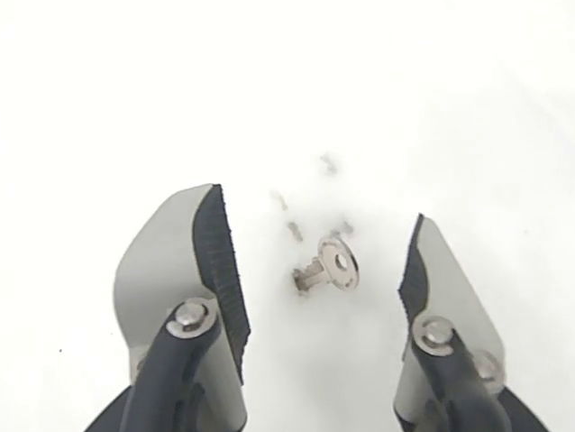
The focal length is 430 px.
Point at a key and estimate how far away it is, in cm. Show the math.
Position in the image: (327, 268)
Opposite edges: (321, 238), (326, 284)
Size in the image = √((326 - 321)² + (284 - 238)²) = 46 px
Physical size ≈ 1.7 cm
Distance = focal length · physical size / size in the image = 430 · 1.7 / 46 = 15.9 cm
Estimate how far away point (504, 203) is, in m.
0.154
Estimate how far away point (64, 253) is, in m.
0.181
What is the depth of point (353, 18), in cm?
17.8
